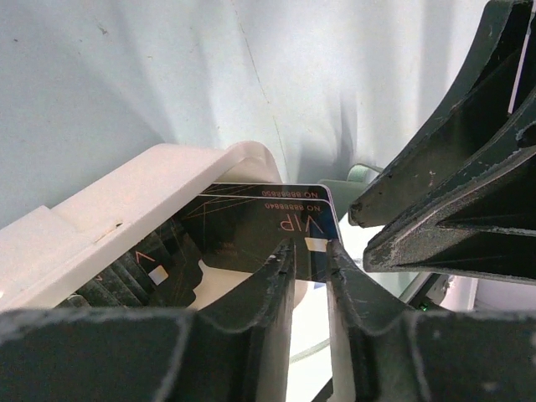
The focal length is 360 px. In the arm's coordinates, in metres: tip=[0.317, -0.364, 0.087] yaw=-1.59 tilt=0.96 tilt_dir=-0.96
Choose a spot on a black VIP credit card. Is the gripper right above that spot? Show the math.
Black VIP credit card: at (239, 226)
Where the gripper would land: (267, 229)
Error right in the picture: about -0.008 m
Error up in the picture: about 0.002 m
Picture right, in the arm's axes = (cos(yaw), sin(yaw)) = (cos(-1.59), sin(-1.59)) = (-0.019, -1.000)
Picture up, in the arm's axes = (-sin(yaw), cos(yaw)) = (1.000, -0.019)
Move = error right * picture right + error up * picture up = -0.008 * (-0.019, -1.000) + 0.002 * (1.000, -0.019) = (0.002, 0.008) m
New position = tip + move = (0.317, -0.364) + (0.002, 0.008) = (0.319, -0.356) m
Distance to move = sqrt(0.002^2 + 0.008^2) = 0.008 m
Lined up (within 0.02 m)? 0.008 < 0.02, so yes
